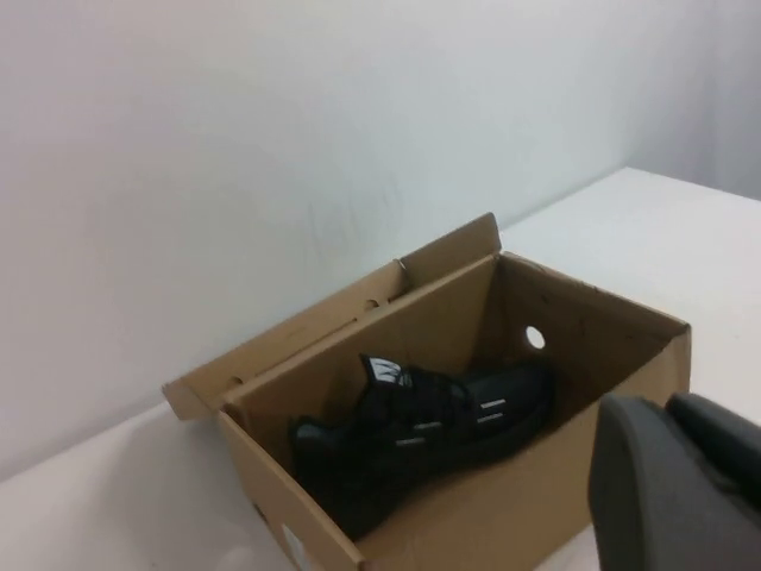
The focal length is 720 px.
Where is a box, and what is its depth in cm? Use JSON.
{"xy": [456, 306], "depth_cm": 70.5}
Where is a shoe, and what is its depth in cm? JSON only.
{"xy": [421, 425], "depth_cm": 60.5}
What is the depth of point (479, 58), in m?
0.884
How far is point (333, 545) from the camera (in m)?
0.454
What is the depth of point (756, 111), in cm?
121.9
